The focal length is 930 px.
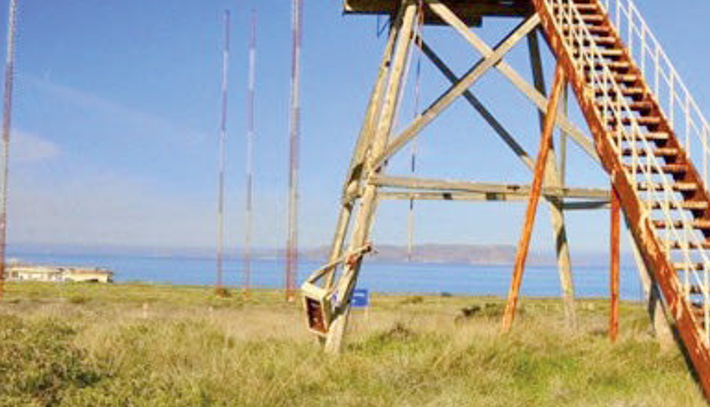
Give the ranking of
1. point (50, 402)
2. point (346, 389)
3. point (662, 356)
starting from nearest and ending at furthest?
point (50, 402), point (346, 389), point (662, 356)

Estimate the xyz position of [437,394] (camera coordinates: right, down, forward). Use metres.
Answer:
(1.20, 2.81, 13.99)

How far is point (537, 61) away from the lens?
793 inches

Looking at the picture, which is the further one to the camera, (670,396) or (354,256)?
(354,256)

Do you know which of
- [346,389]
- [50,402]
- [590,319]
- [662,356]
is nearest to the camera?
[50,402]

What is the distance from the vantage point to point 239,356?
16.1 m

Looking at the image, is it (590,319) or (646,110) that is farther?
(590,319)

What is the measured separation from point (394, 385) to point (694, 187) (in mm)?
5342

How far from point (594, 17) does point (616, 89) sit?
2625 millimetres

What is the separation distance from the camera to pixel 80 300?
44.3 m

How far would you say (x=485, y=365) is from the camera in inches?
645

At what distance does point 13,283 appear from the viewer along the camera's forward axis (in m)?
62.3

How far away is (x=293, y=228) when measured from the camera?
39420 millimetres

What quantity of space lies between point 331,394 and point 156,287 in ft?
187

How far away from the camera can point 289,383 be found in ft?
45.0

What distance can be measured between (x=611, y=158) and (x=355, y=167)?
6787mm

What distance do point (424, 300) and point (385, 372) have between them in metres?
44.4

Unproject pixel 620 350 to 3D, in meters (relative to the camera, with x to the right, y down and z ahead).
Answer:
(4.86, 2.68, 17.56)

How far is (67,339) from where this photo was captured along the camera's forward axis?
55.1ft

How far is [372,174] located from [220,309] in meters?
22.9

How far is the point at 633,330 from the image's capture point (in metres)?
22.2

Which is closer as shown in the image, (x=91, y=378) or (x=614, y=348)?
(x=91, y=378)

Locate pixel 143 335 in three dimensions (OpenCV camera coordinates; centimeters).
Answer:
(-414, 257, 1809)
